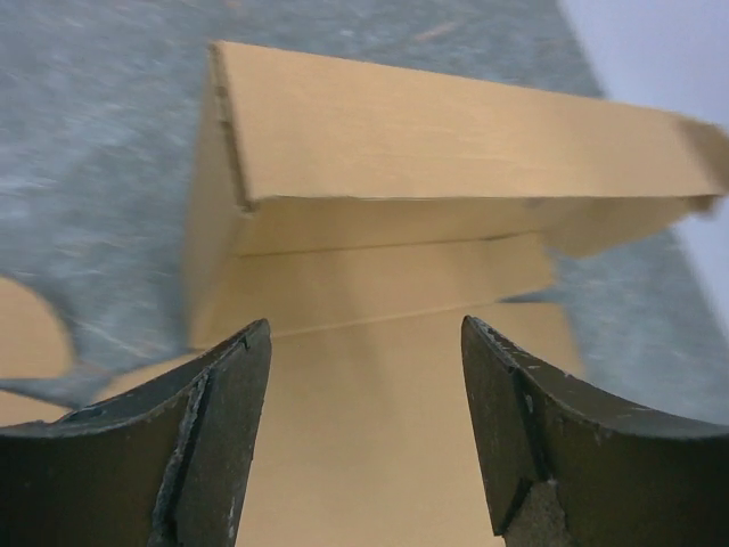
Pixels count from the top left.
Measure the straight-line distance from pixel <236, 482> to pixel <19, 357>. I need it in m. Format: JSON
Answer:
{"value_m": 0.190}
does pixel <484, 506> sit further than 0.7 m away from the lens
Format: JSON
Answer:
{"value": false}
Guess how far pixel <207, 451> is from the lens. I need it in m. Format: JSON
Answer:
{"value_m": 0.092}
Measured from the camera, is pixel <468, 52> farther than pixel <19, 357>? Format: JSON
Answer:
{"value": true}
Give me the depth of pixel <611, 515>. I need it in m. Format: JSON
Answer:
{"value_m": 0.062}
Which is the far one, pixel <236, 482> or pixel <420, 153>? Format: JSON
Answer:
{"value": "pixel <420, 153>"}
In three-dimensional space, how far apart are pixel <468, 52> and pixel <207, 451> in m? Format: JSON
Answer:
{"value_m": 0.507}
